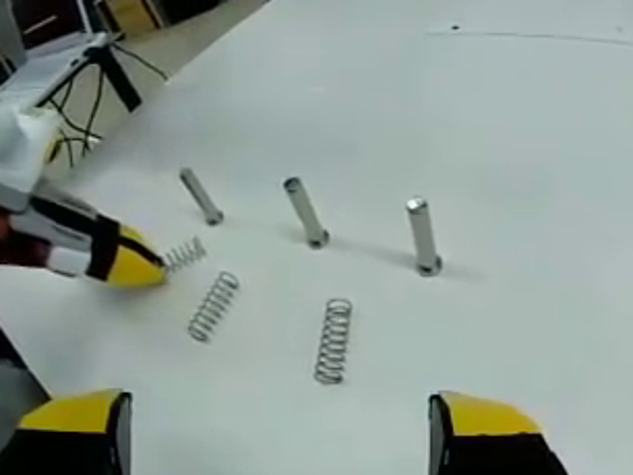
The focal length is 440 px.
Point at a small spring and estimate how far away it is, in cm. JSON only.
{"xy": [224, 288], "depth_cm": 32.5}
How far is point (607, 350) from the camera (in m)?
0.175
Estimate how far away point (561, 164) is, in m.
0.277
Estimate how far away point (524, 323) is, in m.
0.211
